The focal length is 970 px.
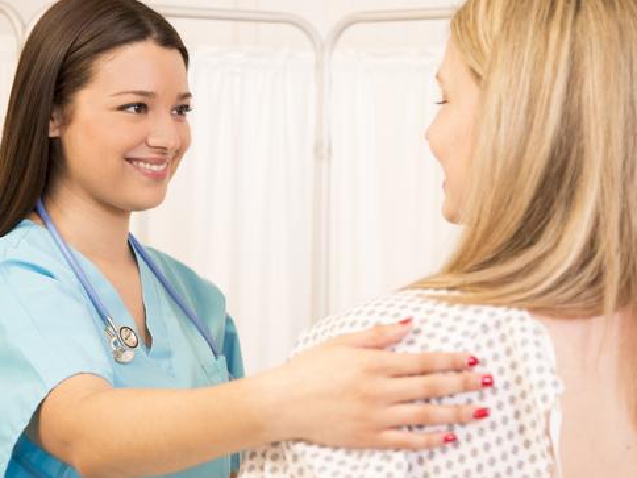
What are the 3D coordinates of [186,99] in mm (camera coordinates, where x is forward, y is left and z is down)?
(1498, 204, -215)

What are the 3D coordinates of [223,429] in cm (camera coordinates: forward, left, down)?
(92, 9, 18)

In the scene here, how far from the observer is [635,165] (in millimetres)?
898

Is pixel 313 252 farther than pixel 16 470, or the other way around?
pixel 313 252

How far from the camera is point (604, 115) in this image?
2.90 feet

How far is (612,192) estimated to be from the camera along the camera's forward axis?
890 millimetres

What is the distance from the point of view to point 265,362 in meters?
2.36

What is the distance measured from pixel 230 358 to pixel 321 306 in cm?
55

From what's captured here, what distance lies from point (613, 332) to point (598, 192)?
0.14m

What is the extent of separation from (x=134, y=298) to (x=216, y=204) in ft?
2.72

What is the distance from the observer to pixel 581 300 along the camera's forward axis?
0.89m

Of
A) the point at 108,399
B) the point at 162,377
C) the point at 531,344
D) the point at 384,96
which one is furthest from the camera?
the point at 384,96

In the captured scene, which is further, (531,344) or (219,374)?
(219,374)

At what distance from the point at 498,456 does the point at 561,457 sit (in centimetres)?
7

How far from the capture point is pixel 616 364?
91 centimetres

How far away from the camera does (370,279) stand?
7.54 ft

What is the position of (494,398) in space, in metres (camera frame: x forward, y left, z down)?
(0.86, -0.16, 0.14)

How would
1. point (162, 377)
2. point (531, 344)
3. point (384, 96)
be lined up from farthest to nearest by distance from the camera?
point (384, 96) > point (162, 377) > point (531, 344)

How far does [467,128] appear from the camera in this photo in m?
0.97

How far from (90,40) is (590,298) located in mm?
826

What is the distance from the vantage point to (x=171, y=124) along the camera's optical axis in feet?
4.81

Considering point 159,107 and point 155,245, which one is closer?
point 159,107

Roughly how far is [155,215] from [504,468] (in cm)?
159
